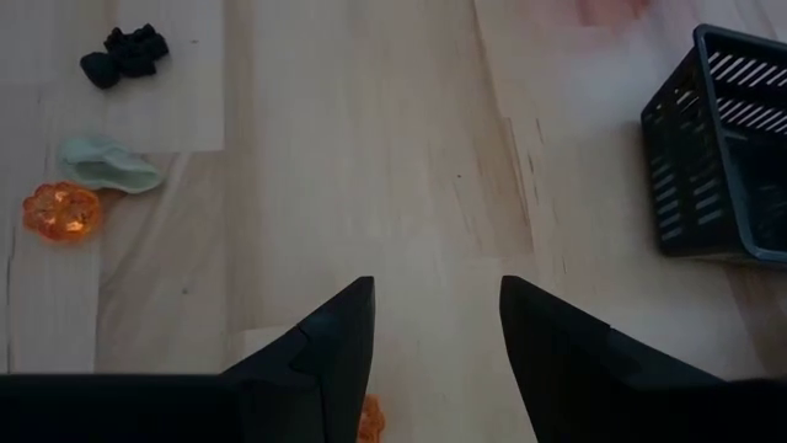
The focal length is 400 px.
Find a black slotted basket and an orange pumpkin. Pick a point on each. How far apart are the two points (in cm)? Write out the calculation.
Black slotted basket: pixel (715, 115), depth ≈ 17.3 cm
Orange pumpkin: pixel (64, 215), depth ≈ 14.9 cm
Difference across the image ≈ 26.7 cm
Depth difference = 17.3 − 14.9 = 2.4 cm
Distance = √(difference across the image² + depth difference²) = √(26.7² + 2.4²) = 26.8 cm
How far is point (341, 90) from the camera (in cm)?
19.9
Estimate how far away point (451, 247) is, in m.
0.18
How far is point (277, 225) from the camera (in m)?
0.17
